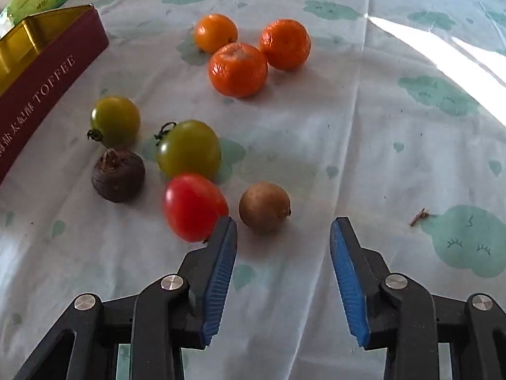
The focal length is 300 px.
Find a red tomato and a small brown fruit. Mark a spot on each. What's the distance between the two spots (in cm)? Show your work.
Red tomato: at (194, 206), depth ≈ 13.2 cm
Small brown fruit: at (264, 206), depth ≈ 14.0 cm
Difference across the image ≈ 3.2 cm
Depth difference = 14.0 − 13.2 = 0.8 cm
Distance = √(difference across the image² + depth difference²) = √(3.2² + 0.8²) = 3.3 cm
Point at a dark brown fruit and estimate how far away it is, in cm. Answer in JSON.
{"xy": [118, 174], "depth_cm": 15.3}
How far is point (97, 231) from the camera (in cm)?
15.0
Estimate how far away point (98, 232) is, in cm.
15.0
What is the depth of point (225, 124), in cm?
19.9
